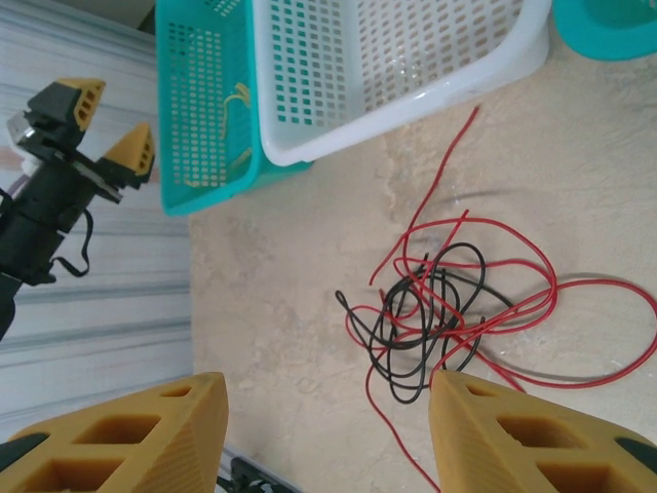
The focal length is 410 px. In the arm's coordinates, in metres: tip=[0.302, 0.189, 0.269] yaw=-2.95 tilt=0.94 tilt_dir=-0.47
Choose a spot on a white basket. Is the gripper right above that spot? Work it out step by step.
White basket: at (352, 69)
Spot straight below the gripper: (618, 309)
Error right in the image ≈ -0.226 m
Error up in the image ≈ 0.241 m
Image right, in the arm's axes = (cos(yaw), sin(yaw)) = (cos(-2.95), sin(-2.95)) = (-0.982, -0.190)
Image up, in the arm's axes = (-sin(yaw), cos(yaw)) = (0.190, -0.982)
Move = error right × image right + error up × image up = -0.226 × (-0.982, -0.190) + 0.241 × (0.190, -0.982) = (0.268, -0.194) m
Goal = tip + move = (0.302, 0.189) + (0.268, -0.194) = (0.570, -0.005) m
Length of the move = √(0.268² + (-0.194)²) = 0.331 m
Lined up (within 0.02 m)? 0.331 ≥ 0.02, so no
